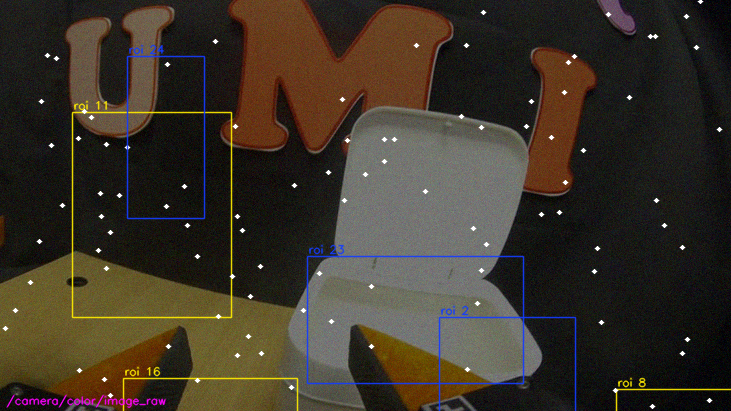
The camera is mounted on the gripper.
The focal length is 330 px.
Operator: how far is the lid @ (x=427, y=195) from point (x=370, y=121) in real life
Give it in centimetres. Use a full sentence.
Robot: The straight-line distance between point (x=370, y=121) and the lid @ (x=427, y=195) is 9.6 centimeters.
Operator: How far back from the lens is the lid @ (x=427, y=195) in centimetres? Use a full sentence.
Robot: Judging by eye, the lid @ (x=427, y=195) is 31.4 centimeters from the camera.
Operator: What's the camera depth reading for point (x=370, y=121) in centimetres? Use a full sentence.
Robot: Point (x=370, y=121) appears at a camera distance of 29.0 centimeters.
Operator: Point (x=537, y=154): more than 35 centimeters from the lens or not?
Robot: Yes
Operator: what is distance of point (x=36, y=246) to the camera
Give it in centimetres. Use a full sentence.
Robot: The estimated depth of point (x=36, y=246) from the camera is 50.4 centimeters.
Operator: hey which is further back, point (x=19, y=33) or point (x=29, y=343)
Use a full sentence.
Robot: Given point (x=19, y=33) and point (x=29, y=343), the farther one from the lens is point (x=19, y=33).
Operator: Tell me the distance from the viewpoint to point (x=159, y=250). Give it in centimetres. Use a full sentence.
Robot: Point (x=159, y=250) appears at a camera distance of 56.9 centimeters.
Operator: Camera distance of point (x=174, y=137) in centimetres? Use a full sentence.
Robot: The camera sees point (x=174, y=137) at a depth of 47.6 centimeters.
